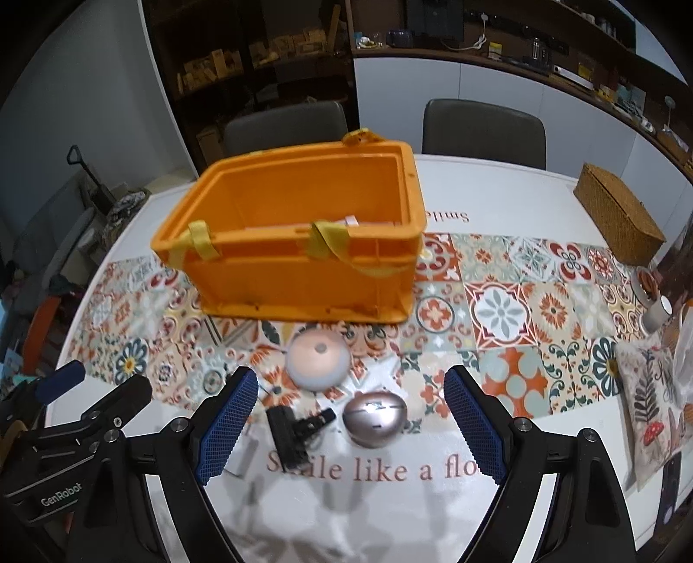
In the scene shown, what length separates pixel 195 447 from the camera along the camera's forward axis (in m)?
0.063

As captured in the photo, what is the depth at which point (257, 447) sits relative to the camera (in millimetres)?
250

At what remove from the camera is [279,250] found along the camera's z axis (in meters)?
0.233

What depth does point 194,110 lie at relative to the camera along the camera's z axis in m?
0.923

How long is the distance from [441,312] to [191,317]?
36.0 cm

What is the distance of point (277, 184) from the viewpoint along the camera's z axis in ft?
1.184

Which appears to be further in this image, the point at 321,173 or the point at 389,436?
the point at 321,173

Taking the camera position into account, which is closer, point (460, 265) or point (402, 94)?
point (460, 265)

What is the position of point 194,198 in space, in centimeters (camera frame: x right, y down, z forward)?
(-21.2, -13.5, 29.9)

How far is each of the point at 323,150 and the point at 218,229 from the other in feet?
0.630

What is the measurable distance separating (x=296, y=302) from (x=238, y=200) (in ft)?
0.689

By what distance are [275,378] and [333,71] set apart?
4.968ft

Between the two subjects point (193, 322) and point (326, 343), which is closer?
point (326, 343)

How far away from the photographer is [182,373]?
0.305m

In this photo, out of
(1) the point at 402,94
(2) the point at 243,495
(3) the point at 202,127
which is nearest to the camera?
(2) the point at 243,495

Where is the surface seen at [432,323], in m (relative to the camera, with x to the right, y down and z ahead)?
(0.100, 0.031, 0.318)

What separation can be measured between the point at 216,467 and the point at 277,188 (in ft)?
1.241

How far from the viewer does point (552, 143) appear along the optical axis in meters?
0.811

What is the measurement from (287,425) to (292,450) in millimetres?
25

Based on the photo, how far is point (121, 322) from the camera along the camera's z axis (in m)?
0.368

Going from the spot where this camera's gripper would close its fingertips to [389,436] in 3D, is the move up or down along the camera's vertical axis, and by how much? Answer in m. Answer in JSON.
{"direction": "down", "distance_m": 0.097}

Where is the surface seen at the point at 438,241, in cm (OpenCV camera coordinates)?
(13.8, -9.0, 39.7)

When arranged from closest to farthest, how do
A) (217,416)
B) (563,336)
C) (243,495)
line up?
(217,416) → (243,495) → (563,336)

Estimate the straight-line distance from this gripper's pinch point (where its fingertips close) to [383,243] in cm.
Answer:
11.9

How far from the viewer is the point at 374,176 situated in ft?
1.119

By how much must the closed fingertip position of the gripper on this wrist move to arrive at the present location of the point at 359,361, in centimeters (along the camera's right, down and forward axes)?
(0.9, 3.5, 17.0)

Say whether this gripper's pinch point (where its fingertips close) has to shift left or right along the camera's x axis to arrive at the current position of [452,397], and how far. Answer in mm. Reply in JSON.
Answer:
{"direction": "right", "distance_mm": 43}
